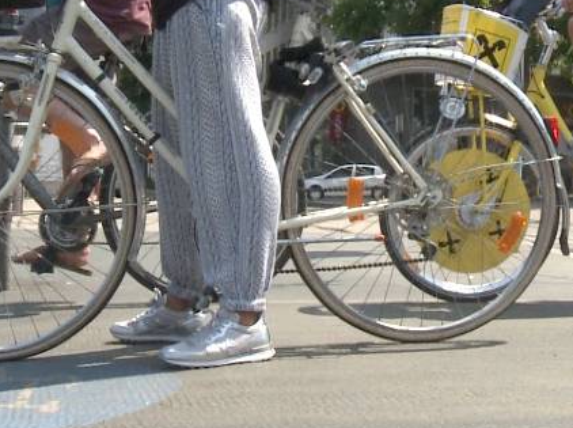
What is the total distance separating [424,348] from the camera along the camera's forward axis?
331cm

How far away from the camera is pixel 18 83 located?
310 cm

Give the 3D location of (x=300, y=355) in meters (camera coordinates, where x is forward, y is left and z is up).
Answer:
(3.20, -0.04, -0.40)

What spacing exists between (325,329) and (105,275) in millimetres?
885

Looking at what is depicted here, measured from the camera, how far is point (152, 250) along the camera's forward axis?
3478 millimetres

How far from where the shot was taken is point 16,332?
3.13m

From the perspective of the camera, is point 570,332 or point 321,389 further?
point 570,332

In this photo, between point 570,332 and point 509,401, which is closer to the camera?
point 509,401

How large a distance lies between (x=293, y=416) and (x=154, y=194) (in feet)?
3.74

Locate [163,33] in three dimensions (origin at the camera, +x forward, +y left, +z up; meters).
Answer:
(3.17, 0.34, 0.51)

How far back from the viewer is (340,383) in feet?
9.05

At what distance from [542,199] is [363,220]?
552 millimetres

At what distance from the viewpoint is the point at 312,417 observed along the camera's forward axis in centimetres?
240

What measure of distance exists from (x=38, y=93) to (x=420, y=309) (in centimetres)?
133

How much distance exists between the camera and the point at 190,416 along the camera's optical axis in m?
2.41

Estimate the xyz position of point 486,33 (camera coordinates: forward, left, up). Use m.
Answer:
(4.01, -0.70, 0.63)

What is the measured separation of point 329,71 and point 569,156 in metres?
1.15

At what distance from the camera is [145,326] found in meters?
3.42

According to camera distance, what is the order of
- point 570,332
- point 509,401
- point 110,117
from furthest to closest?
point 570,332 → point 110,117 → point 509,401

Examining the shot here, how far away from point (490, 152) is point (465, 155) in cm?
9

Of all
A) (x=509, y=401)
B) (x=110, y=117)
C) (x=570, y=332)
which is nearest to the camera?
(x=509, y=401)

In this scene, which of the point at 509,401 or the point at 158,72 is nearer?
the point at 509,401

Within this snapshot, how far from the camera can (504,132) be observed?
3.55m
